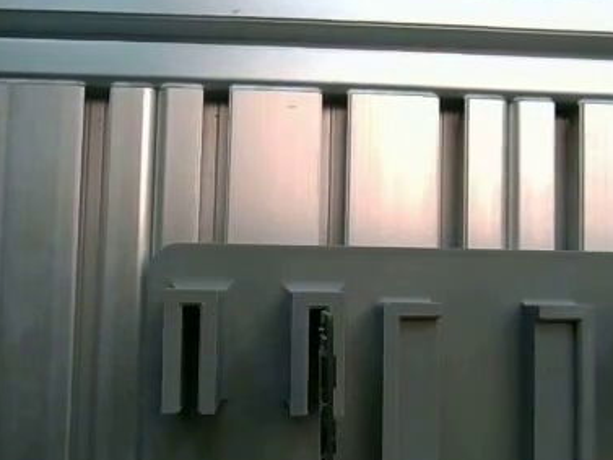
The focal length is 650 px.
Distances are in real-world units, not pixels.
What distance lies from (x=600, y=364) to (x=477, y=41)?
0.114m

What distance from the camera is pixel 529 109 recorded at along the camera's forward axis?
221mm

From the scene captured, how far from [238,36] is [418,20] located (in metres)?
0.060

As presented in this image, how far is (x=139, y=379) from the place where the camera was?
20.3 cm

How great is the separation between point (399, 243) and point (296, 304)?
0.145ft

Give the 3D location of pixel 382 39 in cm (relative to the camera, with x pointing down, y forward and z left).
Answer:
(-6.4, 22.1, -2.5)

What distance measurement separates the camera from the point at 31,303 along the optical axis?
0.665ft

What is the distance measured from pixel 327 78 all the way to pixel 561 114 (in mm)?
82

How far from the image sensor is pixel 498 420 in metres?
0.204

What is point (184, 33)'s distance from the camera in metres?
0.219

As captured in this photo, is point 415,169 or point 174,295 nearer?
point 174,295

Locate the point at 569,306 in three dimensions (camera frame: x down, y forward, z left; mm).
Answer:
(23, 198, -80)

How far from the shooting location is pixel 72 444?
199 mm

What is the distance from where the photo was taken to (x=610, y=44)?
0.226 metres

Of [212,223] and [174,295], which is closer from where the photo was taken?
[174,295]

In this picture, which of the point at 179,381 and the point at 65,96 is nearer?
the point at 179,381

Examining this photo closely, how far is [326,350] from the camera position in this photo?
17.1 centimetres
